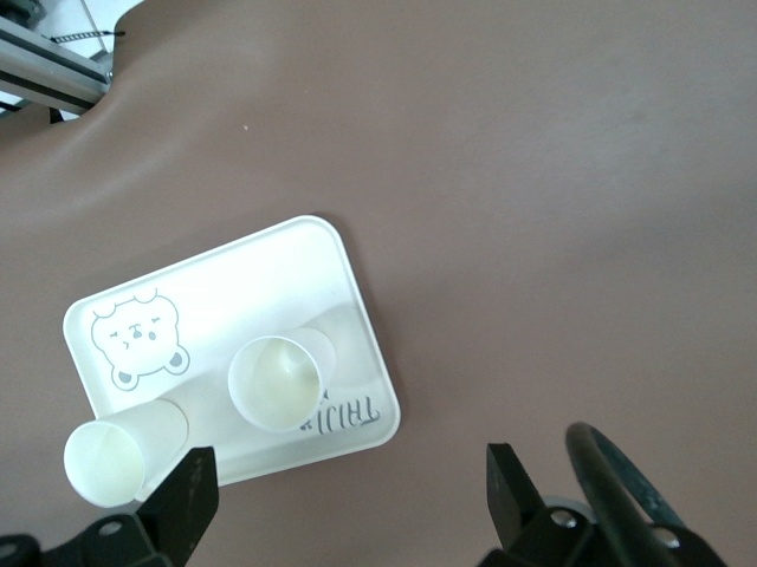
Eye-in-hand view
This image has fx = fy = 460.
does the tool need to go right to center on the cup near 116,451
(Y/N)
N.
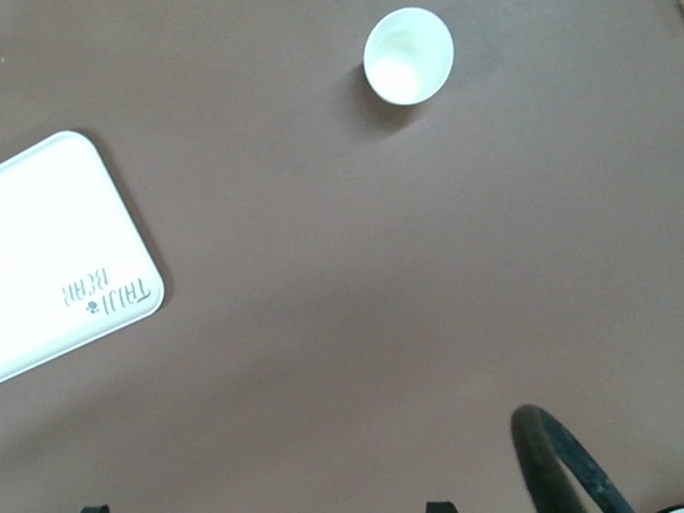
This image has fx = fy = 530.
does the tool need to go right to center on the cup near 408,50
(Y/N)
Y.
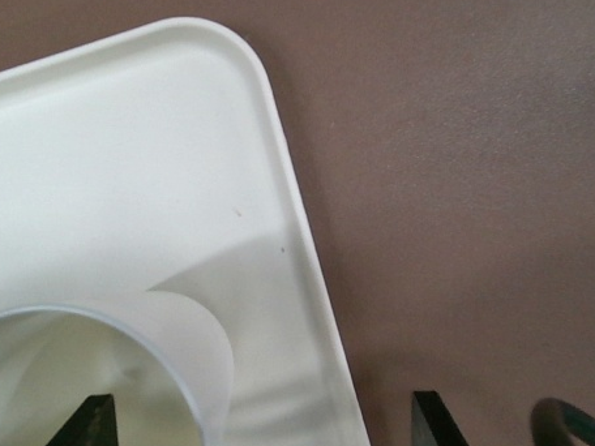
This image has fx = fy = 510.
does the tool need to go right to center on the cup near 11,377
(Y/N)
N.
